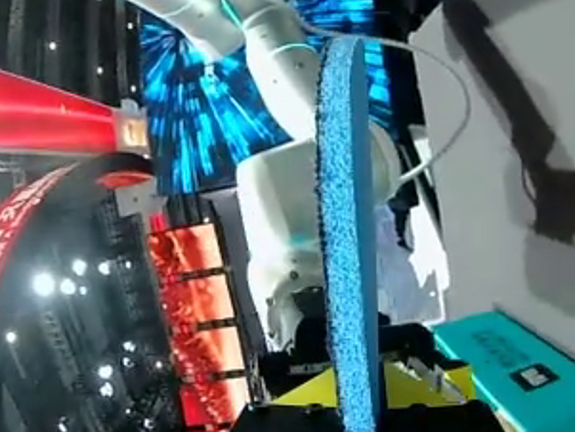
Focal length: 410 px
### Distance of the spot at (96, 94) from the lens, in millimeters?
That's 6386 mm.

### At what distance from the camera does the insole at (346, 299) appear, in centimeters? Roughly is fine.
That's 7 cm.

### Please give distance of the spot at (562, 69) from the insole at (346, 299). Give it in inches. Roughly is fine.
They're about 18 in apart.

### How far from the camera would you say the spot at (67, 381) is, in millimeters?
About 4888 mm from the camera.

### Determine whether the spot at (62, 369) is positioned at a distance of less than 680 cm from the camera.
Yes

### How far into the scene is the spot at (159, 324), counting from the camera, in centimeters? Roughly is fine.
Around 699 cm.

